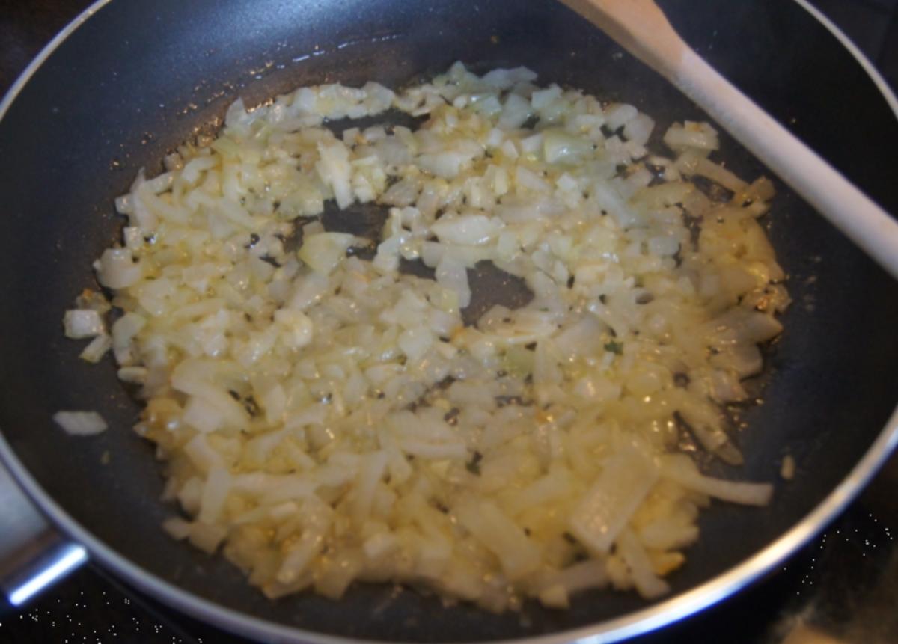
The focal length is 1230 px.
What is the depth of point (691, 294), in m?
0.340
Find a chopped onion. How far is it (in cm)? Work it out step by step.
Position in the image: (80, 422)
Opposite edges: (53, 419), (108, 426)
Apparent size = √((108 - 53)² + (426 - 419)²) = 55 px
True size ≈ 1.4 cm
Distance = focal length × true size / apparent size = 1230 × 1.4 / 55 = 31.3 cm
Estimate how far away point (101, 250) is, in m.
0.353
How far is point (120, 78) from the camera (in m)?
0.372
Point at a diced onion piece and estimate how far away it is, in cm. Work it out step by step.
Position in the image: (612, 499)
Opposite edges: (583, 544), (643, 455)
Apparent size = √((643 - 583)² + (544 - 455)²) = 107 px
True size ≈ 2.5 cm
Distance = focal length × true size / apparent size = 1230 × 2.5 / 107 = 28.7 cm
